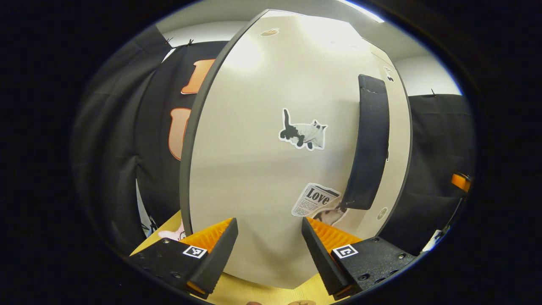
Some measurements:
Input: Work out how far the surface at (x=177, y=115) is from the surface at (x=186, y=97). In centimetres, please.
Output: 9.8
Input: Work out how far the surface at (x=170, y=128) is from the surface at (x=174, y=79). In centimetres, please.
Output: 28.8
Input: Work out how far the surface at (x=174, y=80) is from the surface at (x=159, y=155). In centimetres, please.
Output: 41.4
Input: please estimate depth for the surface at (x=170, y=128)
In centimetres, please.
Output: 46.0
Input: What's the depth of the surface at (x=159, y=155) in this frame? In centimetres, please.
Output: 45.0
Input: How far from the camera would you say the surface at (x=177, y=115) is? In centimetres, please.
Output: 46.4
